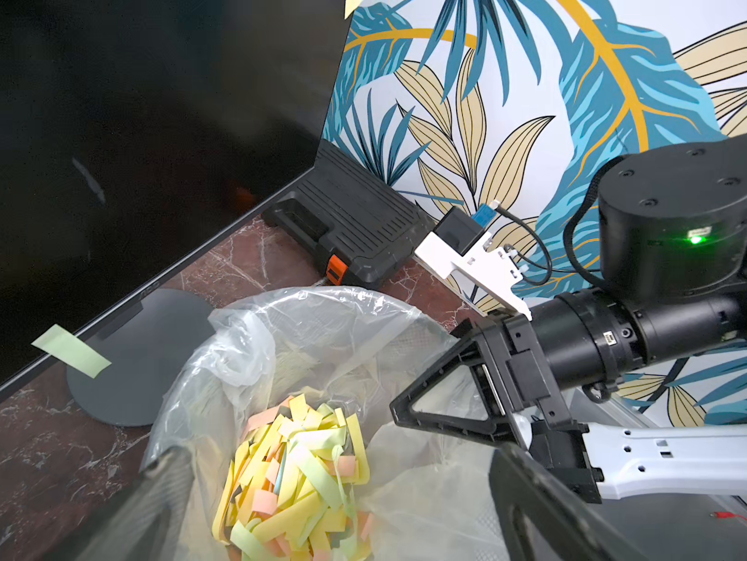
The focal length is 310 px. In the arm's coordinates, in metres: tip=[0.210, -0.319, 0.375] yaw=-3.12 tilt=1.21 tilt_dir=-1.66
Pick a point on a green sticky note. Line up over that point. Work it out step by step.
Green sticky note: at (70, 351)
Going straight down, the gripper lands at: (264, 534)
Gap right in the image: about -0.187 m
Gap up in the image: about 0.111 m
Image right, in the arm's axes = (cos(yaw), sin(yaw)) = (cos(-3.12), sin(-3.12)) = (-1.000, -0.022)
Image up, in the arm's axes = (-sin(yaw), cos(yaw)) = (0.022, -1.000)
Move = gap right * image right + gap up * image up = -0.187 * (-1.000, -0.022) + 0.111 * (0.022, -1.000) = (0.189, -0.107) m
Target = tip + move = (0.210, -0.319) + (0.189, -0.107) = (0.399, -0.426) m
Distance to move = sqrt(0.189^2 + (-0.107)^2) = 0.217 m
Lined up before the move (within 0.02 m)? 0.217 >= 0.02, so no
